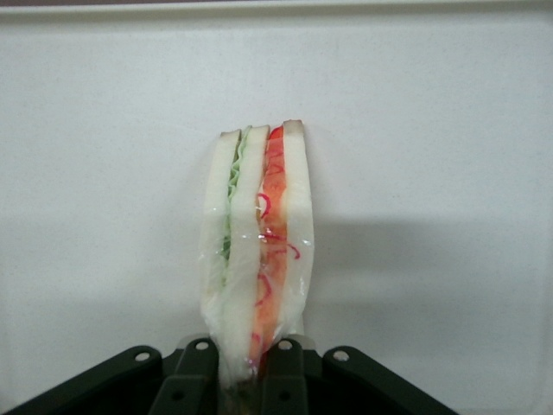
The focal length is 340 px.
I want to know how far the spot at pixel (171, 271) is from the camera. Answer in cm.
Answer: About 20.9 cm from the camera.
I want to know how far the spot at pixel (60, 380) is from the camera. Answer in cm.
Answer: About 22.1 cm from the camera.
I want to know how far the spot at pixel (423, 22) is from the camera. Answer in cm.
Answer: About 18.5 cm from the camera.
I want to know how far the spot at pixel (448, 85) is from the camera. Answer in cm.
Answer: About 18.9 cm from the camera.
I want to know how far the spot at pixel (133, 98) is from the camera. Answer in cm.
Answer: About 19.5 cm from the camera.
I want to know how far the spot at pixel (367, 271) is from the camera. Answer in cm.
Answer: About 20.5 cm from the camera.
